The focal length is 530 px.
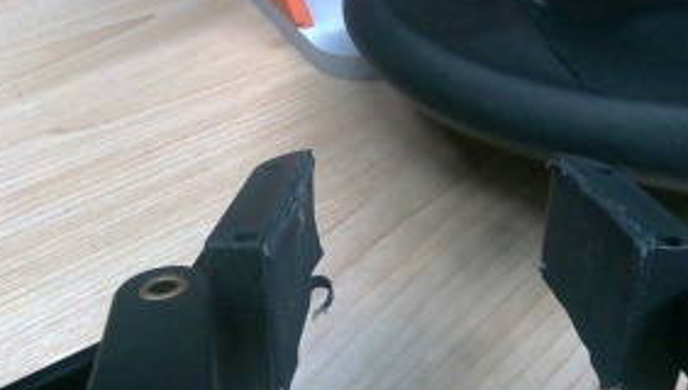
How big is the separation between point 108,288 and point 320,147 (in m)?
0.080

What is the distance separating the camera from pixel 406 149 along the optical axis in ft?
0.606

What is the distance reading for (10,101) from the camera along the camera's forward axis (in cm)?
21.6

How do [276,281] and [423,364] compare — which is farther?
[423,364]

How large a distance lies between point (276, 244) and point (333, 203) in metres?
0.097

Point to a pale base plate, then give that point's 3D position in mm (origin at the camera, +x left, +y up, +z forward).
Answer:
(337, 52), at (2, 56, 205)

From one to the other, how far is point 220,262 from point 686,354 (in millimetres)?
67

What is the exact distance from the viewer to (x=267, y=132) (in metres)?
0.195

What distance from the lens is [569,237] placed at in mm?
92

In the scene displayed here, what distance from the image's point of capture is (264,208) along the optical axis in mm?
84

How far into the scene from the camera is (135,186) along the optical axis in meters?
0.184

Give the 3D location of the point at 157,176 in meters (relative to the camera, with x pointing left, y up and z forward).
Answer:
(0.064, 0.006, 0.186)

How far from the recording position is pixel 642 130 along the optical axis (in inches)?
3.94

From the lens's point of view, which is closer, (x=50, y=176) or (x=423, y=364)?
(x=423, y=364)

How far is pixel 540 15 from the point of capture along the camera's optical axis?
16.4cm

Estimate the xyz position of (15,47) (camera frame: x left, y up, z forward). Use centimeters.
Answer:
(14.3, 6.5, 23.8)

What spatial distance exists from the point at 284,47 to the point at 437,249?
116 millimetres

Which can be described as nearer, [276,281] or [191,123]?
[276,281]
